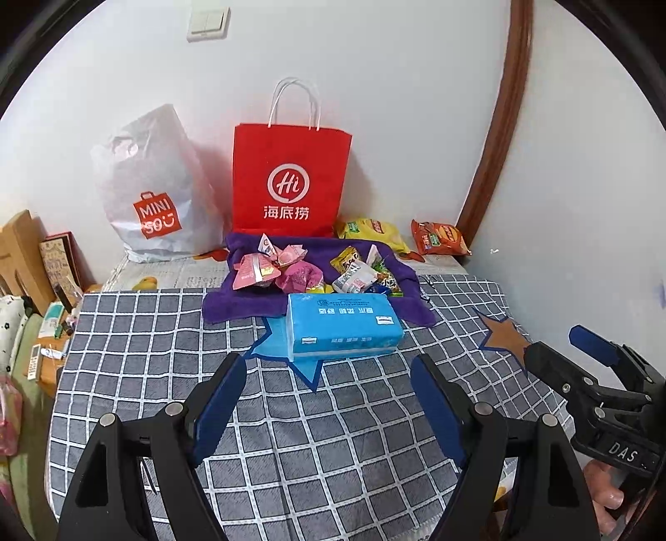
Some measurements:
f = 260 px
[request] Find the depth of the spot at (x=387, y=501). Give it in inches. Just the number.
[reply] 8.1
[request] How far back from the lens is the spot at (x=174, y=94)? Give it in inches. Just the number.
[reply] 14.0
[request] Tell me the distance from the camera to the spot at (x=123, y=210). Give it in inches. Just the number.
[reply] 14.8
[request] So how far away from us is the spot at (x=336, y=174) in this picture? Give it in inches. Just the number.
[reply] 19.1
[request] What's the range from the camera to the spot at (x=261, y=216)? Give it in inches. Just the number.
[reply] 20.3
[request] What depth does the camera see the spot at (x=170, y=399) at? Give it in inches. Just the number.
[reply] 10.1
